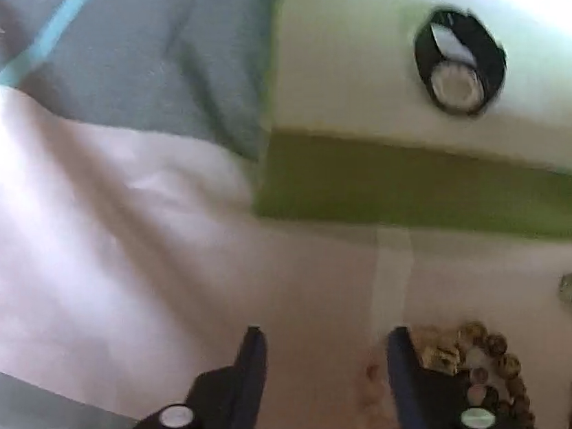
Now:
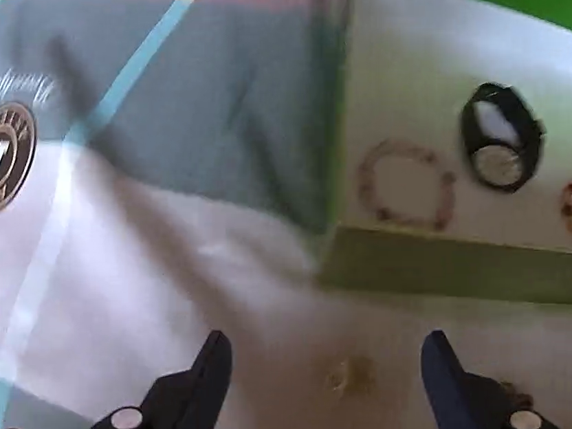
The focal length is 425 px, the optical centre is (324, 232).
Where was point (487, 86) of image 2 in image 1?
[444, 13]
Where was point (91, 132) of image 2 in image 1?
[21, 74]
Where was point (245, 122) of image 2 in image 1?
[181, 51]
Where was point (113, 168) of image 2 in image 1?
[42, 108]
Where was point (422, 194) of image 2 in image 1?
[372, 118]
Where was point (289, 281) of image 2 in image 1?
[229, 214]
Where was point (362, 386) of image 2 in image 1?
[312, 328]
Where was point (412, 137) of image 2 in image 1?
[362, 62]
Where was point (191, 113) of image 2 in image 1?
[125, 47]
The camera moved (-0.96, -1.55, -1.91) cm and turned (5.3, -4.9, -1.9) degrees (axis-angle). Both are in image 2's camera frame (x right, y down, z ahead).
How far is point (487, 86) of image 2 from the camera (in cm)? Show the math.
Same point in image 1: (444, 13)
Lens distortion: too large to triangulate
Depth by eye: about 24.2 cm
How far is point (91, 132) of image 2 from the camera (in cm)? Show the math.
Same point in image 1: (21, 74)
Lens distortion: too large to triangulate
Depth by eye: about 21.3 cm
